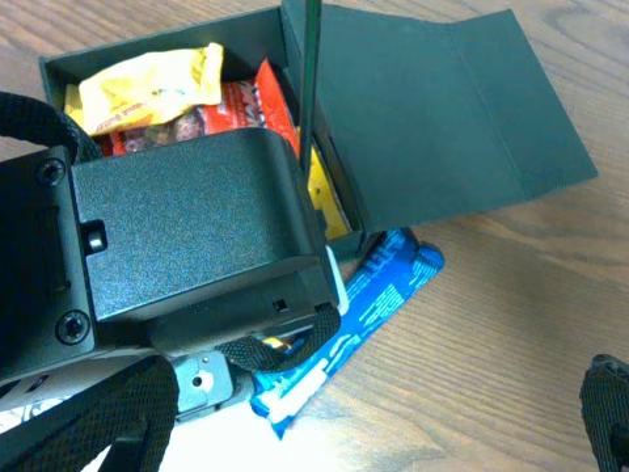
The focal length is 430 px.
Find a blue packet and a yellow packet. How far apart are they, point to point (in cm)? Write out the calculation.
Blue packet: pixel (401, 264), depth ≈ 32.0 cm
Yellow packet: pixel (146, 91), depth ≈ 31.3 cm
Gap across the image ≈ 22.9 cm
Depth gap = 32.0 - 31.3 = 0.7 cm
Distance = √(gap across the image² + depth gap²) = √(22.9² + 0.7²) = 22.9 cm
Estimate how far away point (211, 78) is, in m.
0.33
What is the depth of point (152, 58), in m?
0.32
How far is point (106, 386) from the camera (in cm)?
7.8
